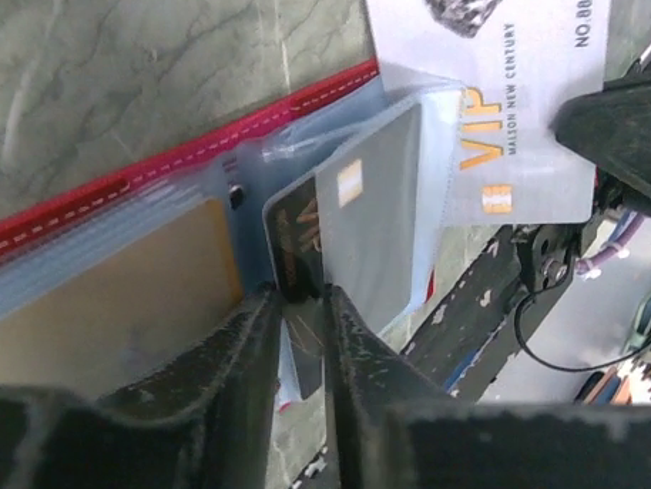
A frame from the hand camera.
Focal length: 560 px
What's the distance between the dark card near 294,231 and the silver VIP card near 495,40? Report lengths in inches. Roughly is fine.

3 inches

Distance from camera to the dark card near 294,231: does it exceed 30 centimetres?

No

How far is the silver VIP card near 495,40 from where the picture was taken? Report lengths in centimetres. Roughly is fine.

13 centimetres

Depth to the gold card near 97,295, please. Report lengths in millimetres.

108 millimetres

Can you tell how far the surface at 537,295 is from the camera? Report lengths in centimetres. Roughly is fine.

32 centimetres

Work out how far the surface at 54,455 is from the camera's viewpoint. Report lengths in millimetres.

34 millimetres

